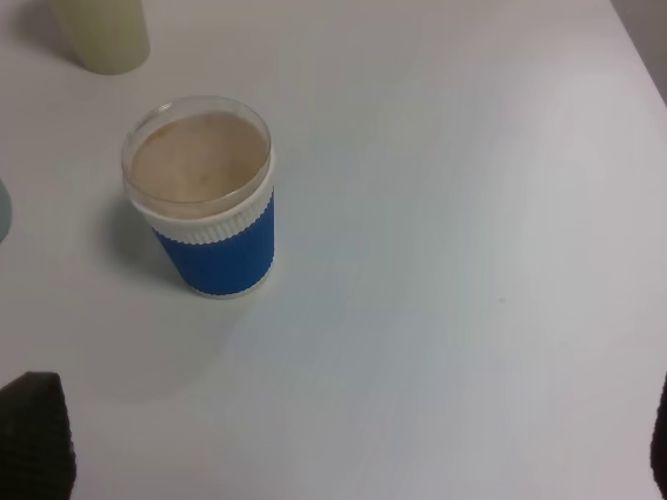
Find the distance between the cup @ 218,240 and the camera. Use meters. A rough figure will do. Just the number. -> 0.34
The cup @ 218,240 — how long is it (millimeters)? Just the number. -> 107
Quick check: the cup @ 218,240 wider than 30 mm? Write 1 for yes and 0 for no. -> 1
